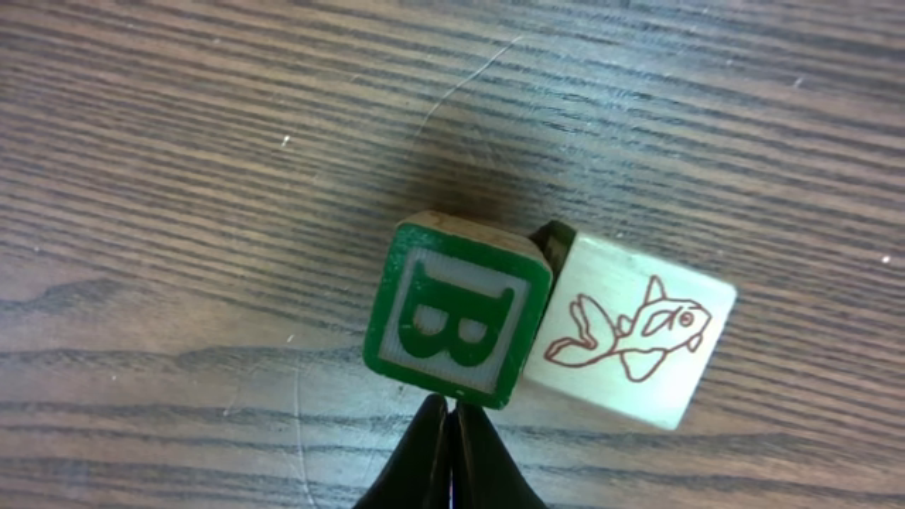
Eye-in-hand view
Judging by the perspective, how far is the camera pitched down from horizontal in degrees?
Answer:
~80°
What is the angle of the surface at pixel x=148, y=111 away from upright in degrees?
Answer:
~90°
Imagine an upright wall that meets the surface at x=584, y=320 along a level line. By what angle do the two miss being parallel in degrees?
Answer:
~89°
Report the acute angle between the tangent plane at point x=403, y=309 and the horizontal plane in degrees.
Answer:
~3°
